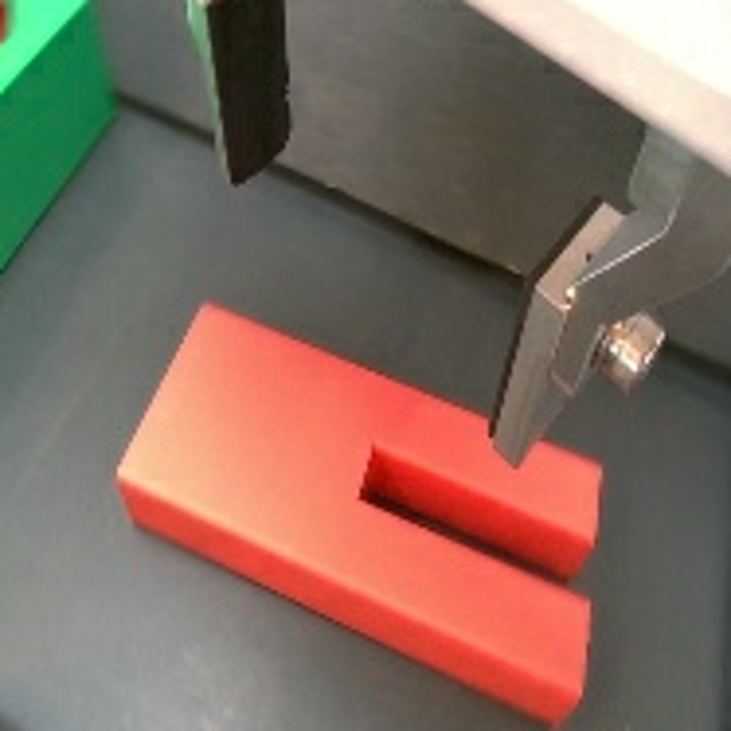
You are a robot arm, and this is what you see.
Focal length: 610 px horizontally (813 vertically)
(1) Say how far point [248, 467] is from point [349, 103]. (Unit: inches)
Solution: ~5.9 in.
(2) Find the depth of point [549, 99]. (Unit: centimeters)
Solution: ~26.4 cm.
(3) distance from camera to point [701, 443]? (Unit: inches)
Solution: ~9.8 in.
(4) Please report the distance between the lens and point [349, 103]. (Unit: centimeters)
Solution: ~28.5 cm.
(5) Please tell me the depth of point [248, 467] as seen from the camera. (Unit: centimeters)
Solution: ~19.8 cm.
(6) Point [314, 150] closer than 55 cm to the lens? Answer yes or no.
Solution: Yes.
